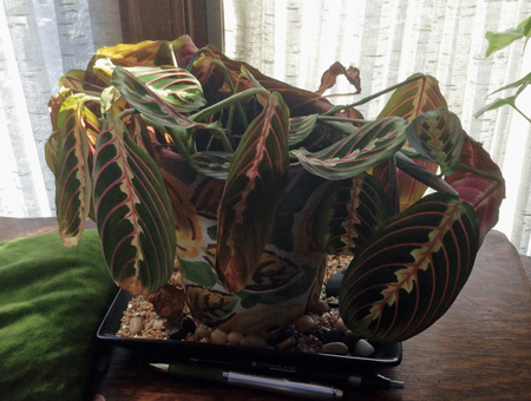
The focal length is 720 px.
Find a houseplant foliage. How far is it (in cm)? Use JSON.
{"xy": [269, 189], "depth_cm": 47.6}
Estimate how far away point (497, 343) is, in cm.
63.3
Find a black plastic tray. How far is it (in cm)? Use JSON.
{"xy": [243, 354], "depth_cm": 58.0}
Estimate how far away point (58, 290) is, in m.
0.620
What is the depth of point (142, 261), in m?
0.480
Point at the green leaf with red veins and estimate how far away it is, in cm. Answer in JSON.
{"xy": [253, 194], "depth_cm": 46.9}
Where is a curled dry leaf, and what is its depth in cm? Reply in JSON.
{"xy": [336, 72], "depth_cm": 64.9}
